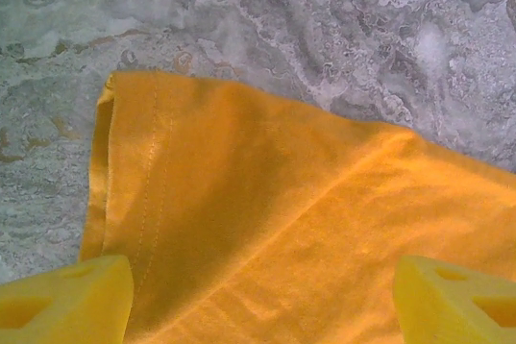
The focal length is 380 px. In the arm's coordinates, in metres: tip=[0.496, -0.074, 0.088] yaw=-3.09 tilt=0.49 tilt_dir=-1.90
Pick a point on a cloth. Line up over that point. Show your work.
Cloth: pixel (262, 211)
Spot straight below the gripper: (237, 229)
Error right in the picture ≈ 0.009 m
Error up in the picture ≈ 0.007 m
Picture right, in the arm's axes = (cos(yaw), sin(yaw)) = (cos(-3.09), sin(-3.09)) = (-0.999, -0.052)
Picture up, in the arm's axes = (-sin(yaw), cos(yaw)) = (0.052, -0.999)
Move = error right × picture right + error up × picture up = 0.009 × (-0.999, -0.052) + 0.007 × (0.052, -0.999) = (-0.009, -0.007) m
New position = tip + move = (0.496, -0.074) + (-0.009, -0.007) = (0.487, -0.081) m
Length of the move = √((-0.009)² + (-0.007)²) = 0.011 m
Lined up before moving (within 0.02 m)? 0.011 < 0.02, so yes
